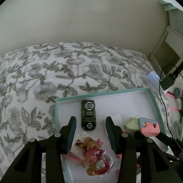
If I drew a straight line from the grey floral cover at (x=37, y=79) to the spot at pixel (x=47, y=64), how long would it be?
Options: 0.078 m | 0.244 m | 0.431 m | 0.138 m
0.078 m
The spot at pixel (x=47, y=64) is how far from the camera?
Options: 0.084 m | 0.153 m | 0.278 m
0.278 m
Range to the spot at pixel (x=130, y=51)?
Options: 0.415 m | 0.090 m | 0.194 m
0.415 m
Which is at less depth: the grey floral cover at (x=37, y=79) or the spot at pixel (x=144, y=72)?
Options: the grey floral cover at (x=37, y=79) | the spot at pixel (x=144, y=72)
the grey floral cover at (x=37, y=79)
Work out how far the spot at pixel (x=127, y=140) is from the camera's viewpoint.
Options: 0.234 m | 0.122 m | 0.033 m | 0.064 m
0.064 m
